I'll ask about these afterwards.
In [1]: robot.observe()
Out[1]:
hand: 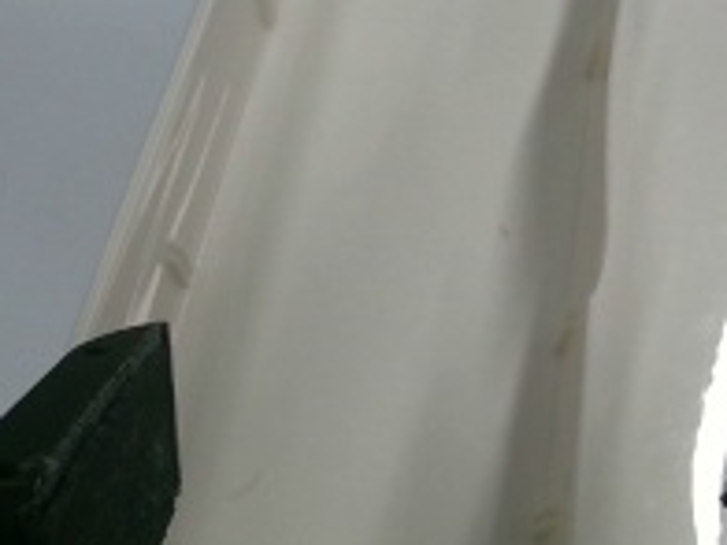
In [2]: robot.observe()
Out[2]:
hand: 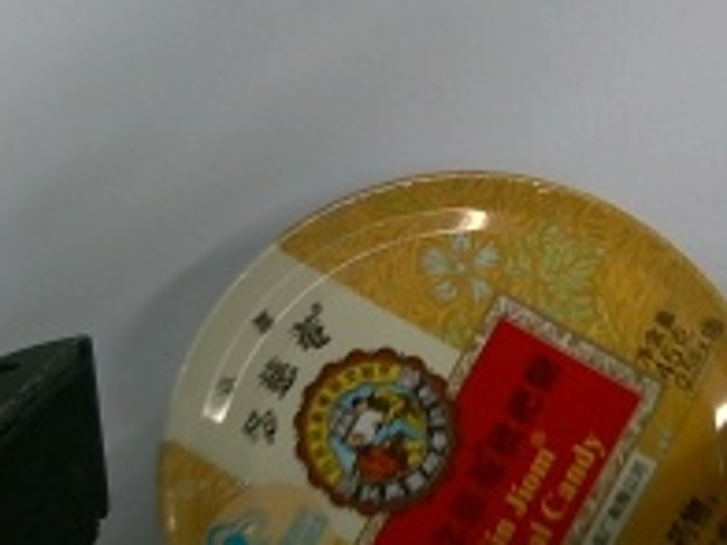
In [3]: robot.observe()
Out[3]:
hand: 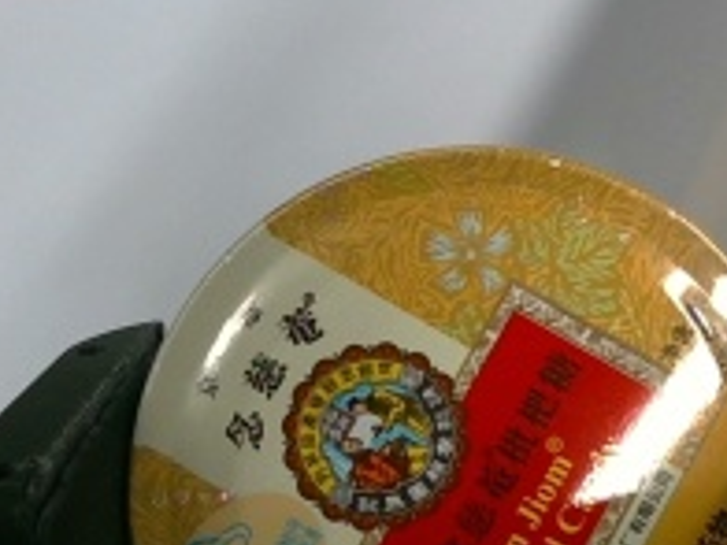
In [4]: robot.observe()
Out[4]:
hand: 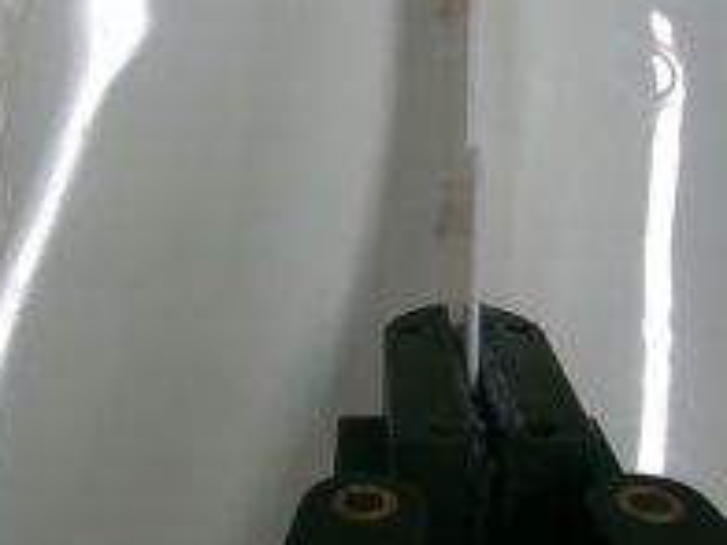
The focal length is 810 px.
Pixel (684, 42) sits 19.8 centimeters from the camera.
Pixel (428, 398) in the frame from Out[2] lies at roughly 8.5 centimeters from the camera.
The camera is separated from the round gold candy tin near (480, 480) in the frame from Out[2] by 8.4 centimeters.
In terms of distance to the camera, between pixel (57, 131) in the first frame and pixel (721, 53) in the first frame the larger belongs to pixel (57, 131) in the first frame.
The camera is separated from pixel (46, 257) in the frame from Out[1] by 30.4 centimeters.
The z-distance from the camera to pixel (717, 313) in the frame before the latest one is 6.9 centimeters.
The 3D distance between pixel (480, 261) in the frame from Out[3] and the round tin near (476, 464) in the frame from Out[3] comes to 1.7 centimeters.
